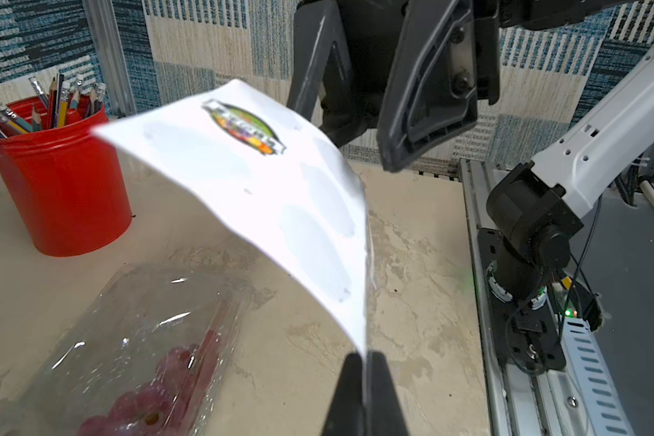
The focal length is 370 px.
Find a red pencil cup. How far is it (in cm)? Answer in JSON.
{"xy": [58, 167], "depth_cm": 39.0}
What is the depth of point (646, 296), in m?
0.479
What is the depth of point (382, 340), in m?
0.391
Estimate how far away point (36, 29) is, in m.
0.615
